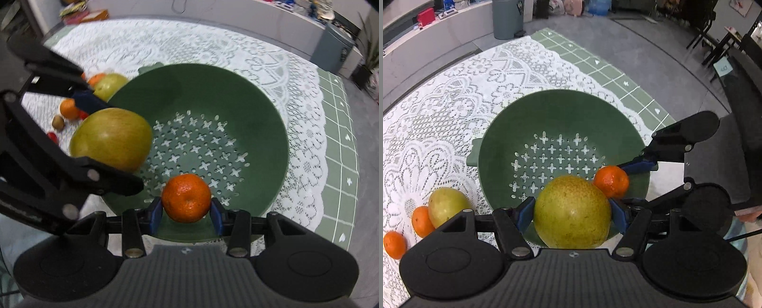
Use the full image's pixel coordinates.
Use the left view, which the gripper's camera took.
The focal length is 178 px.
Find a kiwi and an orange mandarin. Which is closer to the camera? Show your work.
Kiwi: pixel (58, 121), depth ~ 24.8 cm
Orange mandarin: pixel (186, 198), depth ~ 12.7 cm
Depths: 12.7 < 24.8
Closer to the camera: orange mandarin
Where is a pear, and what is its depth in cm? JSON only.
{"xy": [111, 139], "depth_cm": 10.9}
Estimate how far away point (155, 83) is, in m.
0.21
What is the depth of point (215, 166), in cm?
23.3
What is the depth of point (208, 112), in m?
0.25
